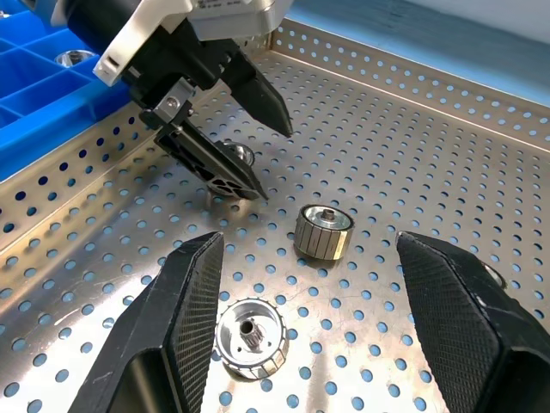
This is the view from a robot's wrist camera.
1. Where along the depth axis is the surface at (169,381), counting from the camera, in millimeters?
about 61mm
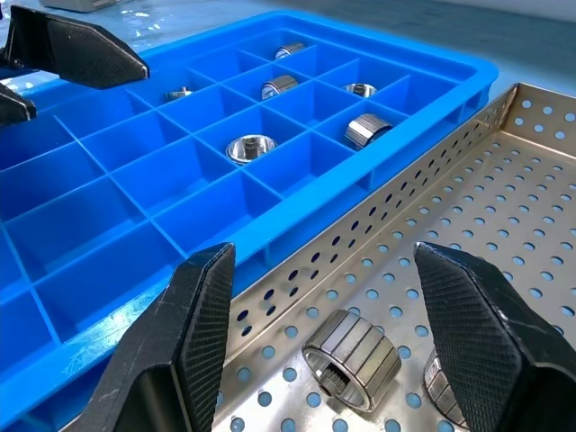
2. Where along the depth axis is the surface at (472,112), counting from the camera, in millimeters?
about 230mm
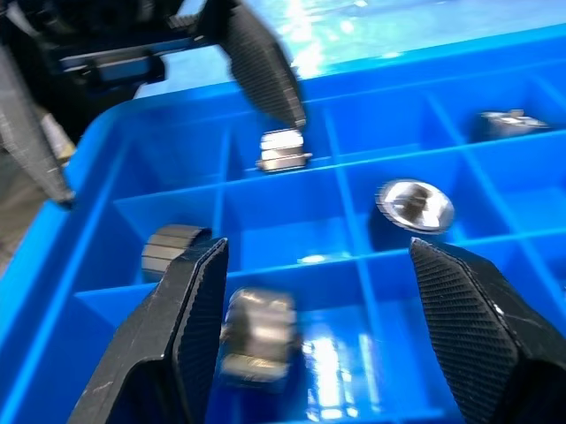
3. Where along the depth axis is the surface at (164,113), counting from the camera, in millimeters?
about 167mm
